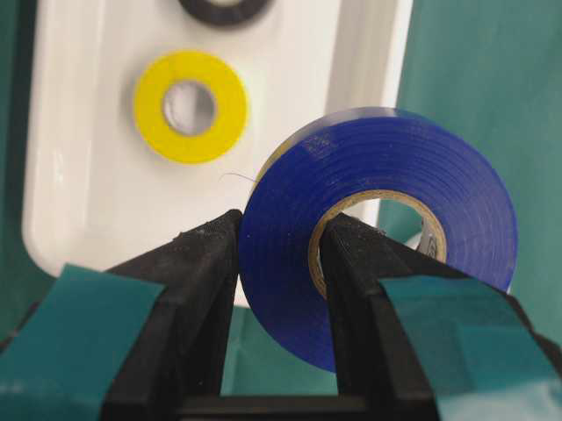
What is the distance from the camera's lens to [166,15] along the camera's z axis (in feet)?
1.21

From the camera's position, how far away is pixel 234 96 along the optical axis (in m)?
0.35

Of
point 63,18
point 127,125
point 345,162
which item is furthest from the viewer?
point 127,125

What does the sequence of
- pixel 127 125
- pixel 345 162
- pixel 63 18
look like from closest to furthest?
pixel 345 162, pixel 63 18, pixel 127 125

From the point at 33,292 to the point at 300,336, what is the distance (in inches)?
2.53

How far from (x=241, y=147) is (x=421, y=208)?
10.37 inches

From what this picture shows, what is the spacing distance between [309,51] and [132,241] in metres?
0.27

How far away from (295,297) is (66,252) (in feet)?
0.92

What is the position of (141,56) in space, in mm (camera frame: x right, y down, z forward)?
(-88, -101, 374)

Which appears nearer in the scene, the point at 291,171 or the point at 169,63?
the point at 291,171

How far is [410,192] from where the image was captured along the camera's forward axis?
0.12 metres

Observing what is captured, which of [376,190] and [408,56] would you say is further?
[408,56]

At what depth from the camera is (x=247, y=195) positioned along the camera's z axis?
0.39 metres

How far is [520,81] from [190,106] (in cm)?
21.7

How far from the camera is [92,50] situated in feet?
1.22

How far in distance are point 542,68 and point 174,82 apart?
0.24m

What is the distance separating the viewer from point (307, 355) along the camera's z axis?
13.9 cm

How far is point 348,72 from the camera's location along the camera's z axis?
369mm

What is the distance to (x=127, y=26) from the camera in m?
0.37

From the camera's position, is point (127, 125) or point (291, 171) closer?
point (291, 171)

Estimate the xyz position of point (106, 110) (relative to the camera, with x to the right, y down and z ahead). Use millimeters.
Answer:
(-113, -65, 381)

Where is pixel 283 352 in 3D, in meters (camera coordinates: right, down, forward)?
(0.008, 0.105, 0.401)

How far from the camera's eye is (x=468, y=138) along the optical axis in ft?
1.22
